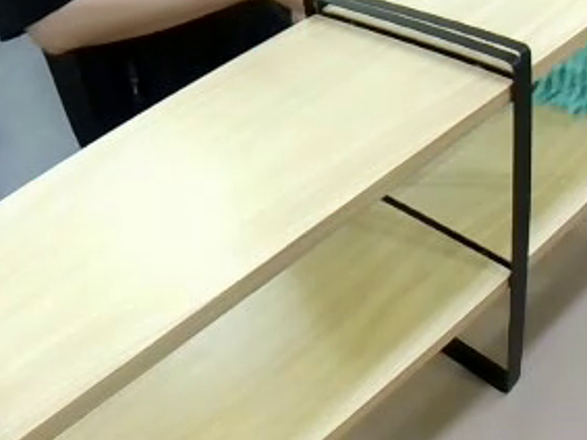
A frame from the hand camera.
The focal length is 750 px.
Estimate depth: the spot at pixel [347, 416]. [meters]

0.523 m, roughly.

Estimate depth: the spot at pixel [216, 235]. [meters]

0.415 m, roughly.

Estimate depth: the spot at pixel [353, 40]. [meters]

0.555 m, roughly.

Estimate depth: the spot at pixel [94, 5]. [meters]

0.729 m, roughly.

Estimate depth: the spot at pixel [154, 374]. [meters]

0.581 m, roughly.

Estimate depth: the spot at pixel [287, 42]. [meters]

0.570 m, roughly.

